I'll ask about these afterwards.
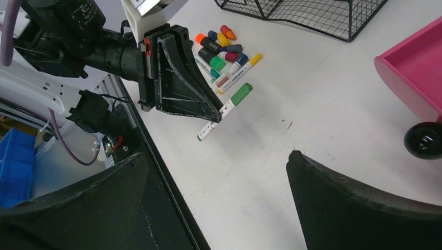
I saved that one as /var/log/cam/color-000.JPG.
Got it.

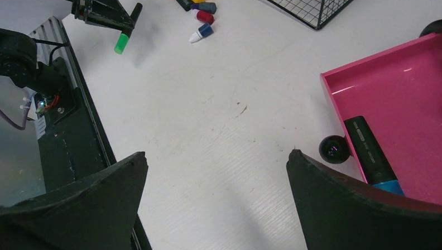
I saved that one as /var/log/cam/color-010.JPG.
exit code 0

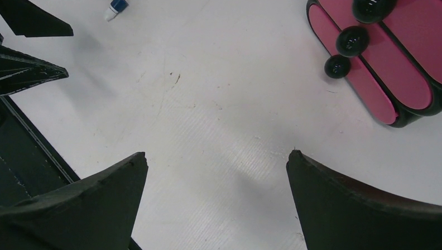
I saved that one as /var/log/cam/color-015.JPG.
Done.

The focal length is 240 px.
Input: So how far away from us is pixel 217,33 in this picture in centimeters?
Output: That's 39.3 centimetres.
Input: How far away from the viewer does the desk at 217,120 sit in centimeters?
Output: I'd estimate 36.3 centimetres.
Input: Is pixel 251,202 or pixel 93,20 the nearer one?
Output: Closer: pixel 251,202
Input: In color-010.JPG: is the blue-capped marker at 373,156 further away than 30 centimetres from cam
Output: No.
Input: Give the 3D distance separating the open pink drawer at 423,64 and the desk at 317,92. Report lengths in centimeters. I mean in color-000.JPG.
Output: roughly 19.0 centimetres
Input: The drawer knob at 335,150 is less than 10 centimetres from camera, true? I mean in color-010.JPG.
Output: No.
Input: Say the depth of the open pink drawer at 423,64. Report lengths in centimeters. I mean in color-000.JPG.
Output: Somewhere near 22.6 centimetres.
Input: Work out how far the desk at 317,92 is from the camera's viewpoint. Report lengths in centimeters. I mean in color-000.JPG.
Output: Approximately 41.4 centimetres.
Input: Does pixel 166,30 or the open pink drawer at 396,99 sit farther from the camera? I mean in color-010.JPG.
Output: That's pixel 166,30.
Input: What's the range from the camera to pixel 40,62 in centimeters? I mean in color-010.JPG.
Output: Estimated at 51.5 centimetres.
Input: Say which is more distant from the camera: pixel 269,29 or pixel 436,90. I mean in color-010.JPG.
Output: That would be pixel 269,29.
